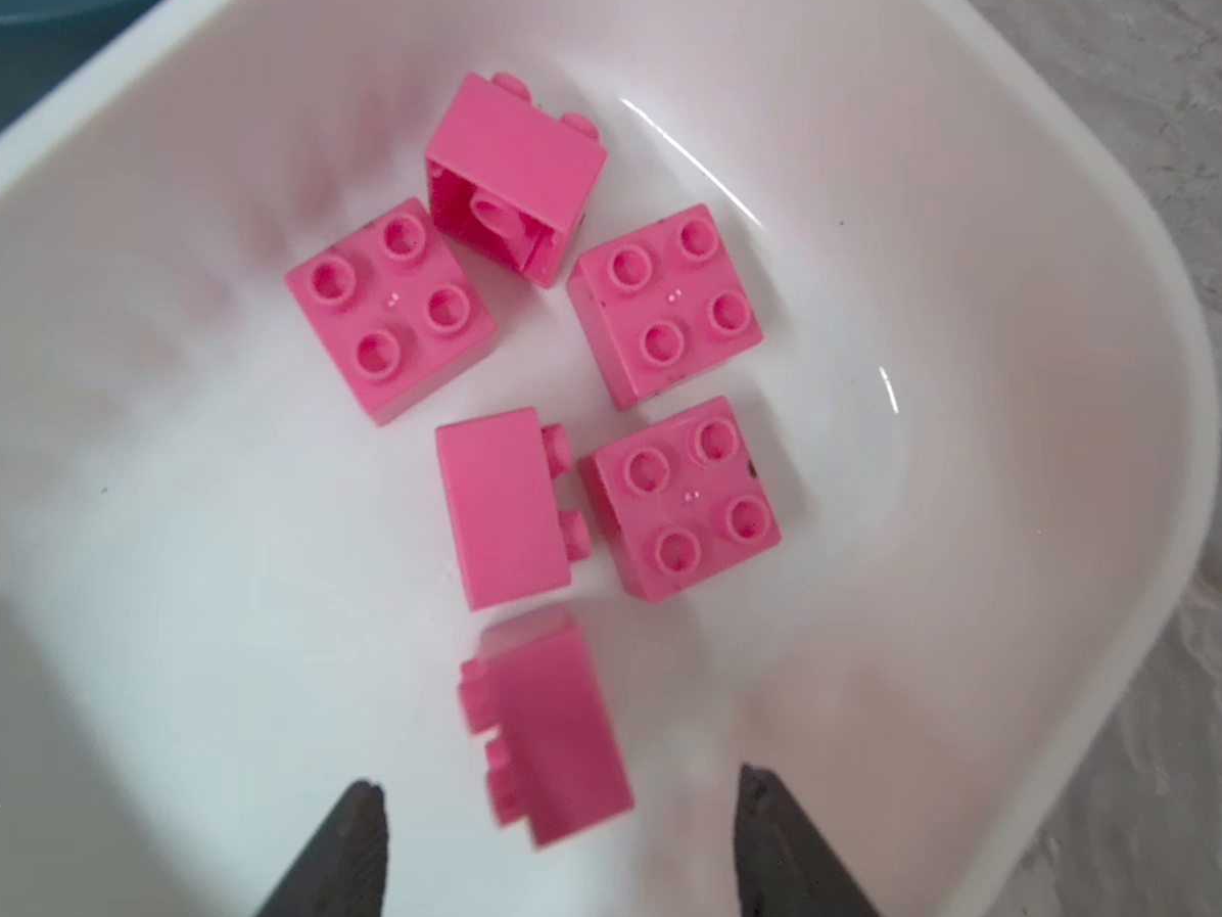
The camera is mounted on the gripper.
the pink brick physical width: 3.2 centimetres
sensor-to-white tub distance: 11.7 centimetres
estimated 3D distance, the pink brick seen at column 389, row 308 to the white tub seen at column 943, row 91: 10.7 centimetres
